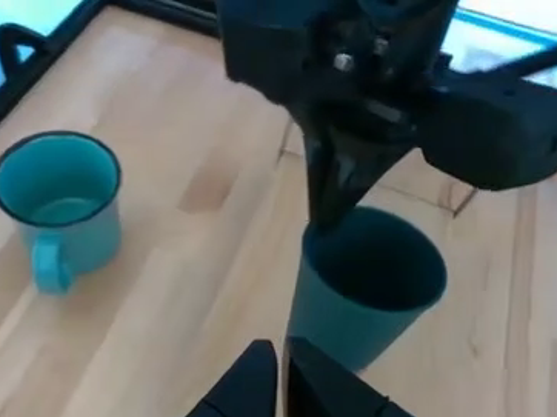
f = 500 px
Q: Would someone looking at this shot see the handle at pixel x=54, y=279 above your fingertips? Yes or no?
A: Yes
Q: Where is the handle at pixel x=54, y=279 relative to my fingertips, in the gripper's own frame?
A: Left: 0.160 meters / down: 0.091 meters / forward: 0.314 meters
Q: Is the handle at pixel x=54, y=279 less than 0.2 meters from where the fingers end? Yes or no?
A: No
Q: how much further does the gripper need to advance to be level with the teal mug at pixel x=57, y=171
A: Roughly 0.411 meters
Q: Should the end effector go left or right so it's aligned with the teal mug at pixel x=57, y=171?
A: Left
